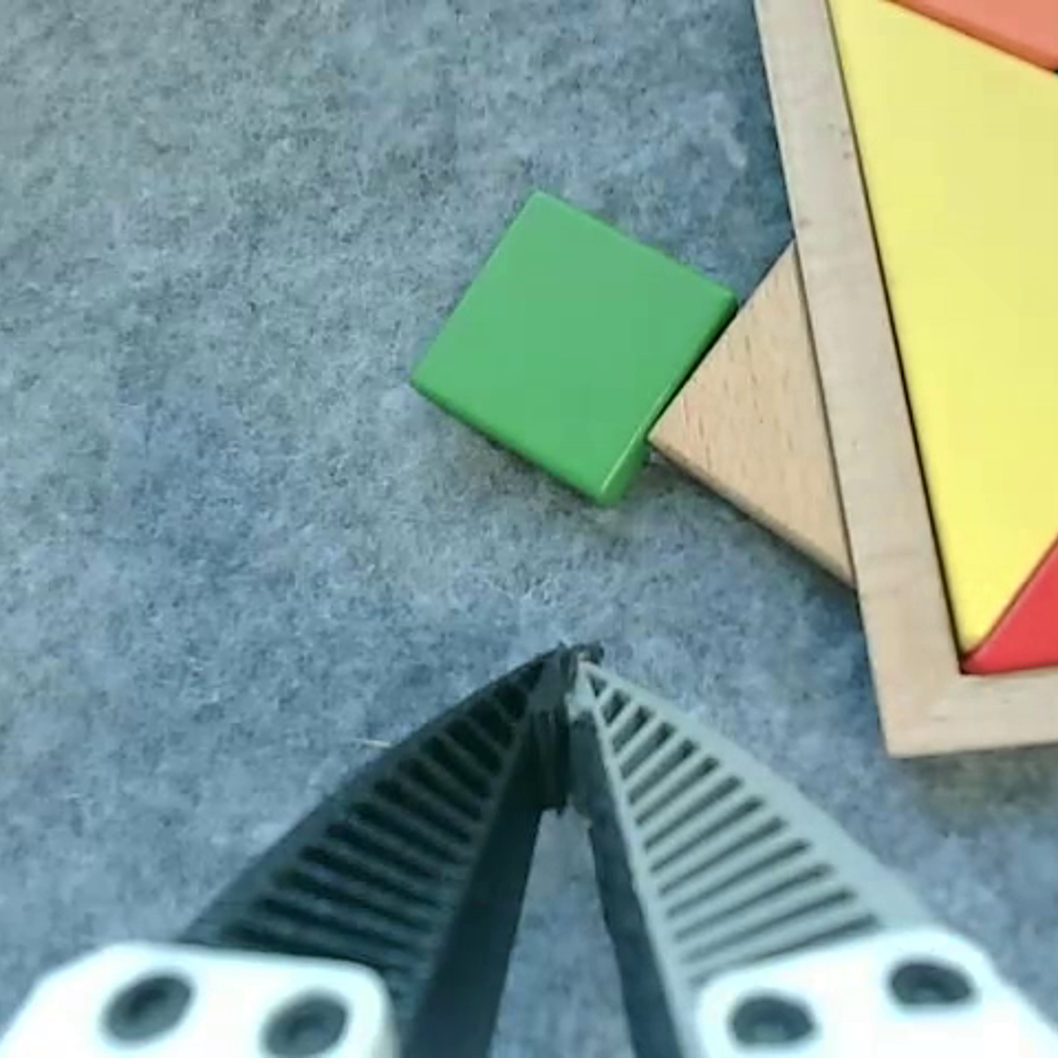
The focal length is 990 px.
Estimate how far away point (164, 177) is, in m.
0.181
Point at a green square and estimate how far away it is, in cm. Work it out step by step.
Location: (578, 331)
Opposite edges: (510, 447), (633, 243)
Apparent size = sqrt((633 - 510)**2 + (447 - 243)**2) = 238 px
Physical size ~ 3.4 cm
Depth = focal length * physical size / apparent size = 990 * 3.4 / 238 = 14.1 cm
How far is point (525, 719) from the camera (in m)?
0.114
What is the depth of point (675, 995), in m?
0.076
